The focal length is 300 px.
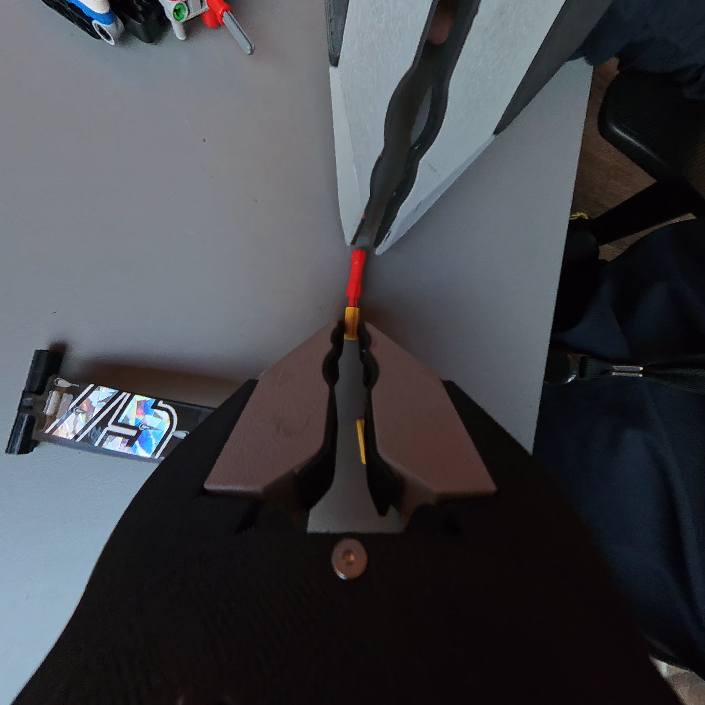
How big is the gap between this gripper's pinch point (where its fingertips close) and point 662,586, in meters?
0.268

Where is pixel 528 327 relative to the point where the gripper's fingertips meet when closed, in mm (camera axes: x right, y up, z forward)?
(114, 1, 39)

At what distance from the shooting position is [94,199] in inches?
4.86

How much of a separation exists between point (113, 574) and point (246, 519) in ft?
0.073

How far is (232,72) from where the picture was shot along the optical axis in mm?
139

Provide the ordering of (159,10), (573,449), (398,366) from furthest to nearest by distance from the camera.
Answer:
1. (573,449)
2. (159,10)
3. (398,366)

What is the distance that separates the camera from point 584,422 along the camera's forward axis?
21.9 centimetres

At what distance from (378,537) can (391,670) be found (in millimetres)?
16

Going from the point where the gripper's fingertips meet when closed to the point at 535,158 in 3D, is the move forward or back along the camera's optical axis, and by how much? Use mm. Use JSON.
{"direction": "forward", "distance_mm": 40}

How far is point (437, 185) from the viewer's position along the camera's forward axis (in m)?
0.121

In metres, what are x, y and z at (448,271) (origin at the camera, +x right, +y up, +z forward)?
(0.057, 0.048, 0.174)

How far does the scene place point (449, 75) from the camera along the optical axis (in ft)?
0.323

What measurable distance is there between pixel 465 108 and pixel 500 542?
0.132 metres

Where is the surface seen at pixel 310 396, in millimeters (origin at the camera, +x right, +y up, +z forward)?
(-13, -13, 89)

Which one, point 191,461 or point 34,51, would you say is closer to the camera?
point 191,461

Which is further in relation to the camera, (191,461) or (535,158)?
(535,158)

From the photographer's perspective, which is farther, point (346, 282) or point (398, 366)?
point (346, 282)

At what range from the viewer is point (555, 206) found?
19.8cm

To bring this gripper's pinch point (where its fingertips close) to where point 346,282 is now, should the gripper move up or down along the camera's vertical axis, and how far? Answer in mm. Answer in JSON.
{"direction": "up", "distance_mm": 22}

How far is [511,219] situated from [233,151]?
0.164m

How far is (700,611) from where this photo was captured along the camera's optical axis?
0.174 m

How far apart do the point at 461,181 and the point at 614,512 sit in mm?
245

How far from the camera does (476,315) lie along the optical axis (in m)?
0.180

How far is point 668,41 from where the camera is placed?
0.207m

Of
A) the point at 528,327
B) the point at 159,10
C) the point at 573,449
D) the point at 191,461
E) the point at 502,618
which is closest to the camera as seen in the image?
the point at 502,618

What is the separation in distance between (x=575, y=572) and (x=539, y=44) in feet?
0.477

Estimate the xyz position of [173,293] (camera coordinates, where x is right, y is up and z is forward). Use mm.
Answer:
(-80, 26, 132)
